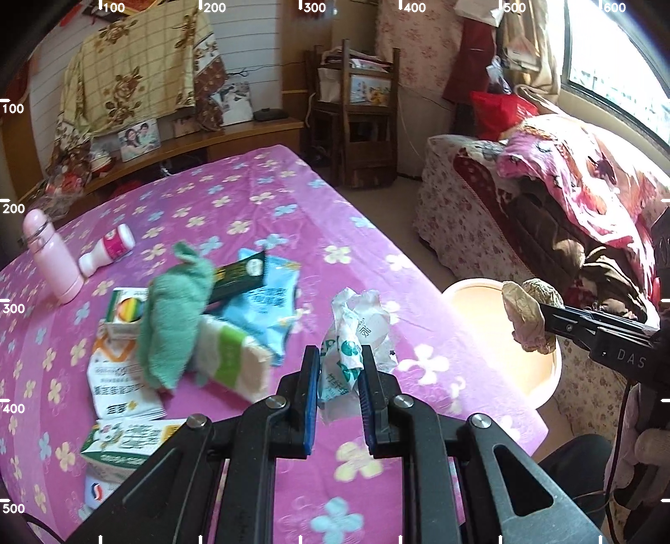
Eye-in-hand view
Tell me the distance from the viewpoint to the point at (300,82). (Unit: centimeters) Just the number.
128.8
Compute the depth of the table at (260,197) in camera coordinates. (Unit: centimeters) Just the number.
45.3
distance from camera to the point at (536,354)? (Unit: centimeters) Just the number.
37.2
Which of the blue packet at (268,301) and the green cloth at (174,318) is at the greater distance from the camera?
blue packet
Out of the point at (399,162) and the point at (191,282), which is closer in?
point at (191,282)
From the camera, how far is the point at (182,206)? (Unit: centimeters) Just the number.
44.2
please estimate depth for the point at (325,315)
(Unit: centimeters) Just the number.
26.9
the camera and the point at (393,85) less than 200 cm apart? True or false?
True
